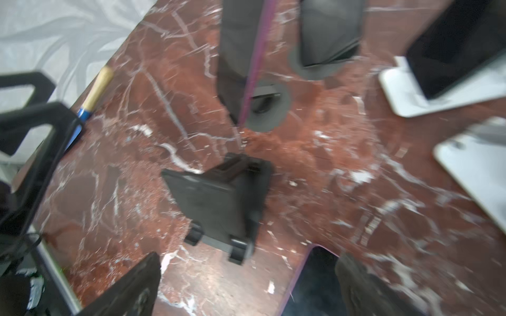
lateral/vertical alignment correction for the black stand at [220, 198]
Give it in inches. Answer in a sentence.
The in-plane displacement between the gripper axis and the black stand at [220, 198] amounts to 0.9 inches left and 0.1 inches up.
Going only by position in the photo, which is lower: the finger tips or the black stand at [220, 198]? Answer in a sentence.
The finger tips are lower in the photo.
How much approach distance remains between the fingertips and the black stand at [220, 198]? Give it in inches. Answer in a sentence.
Along where the gripper points, the separation between its tips and the black stand at [220, 198] is 1.9 inches.
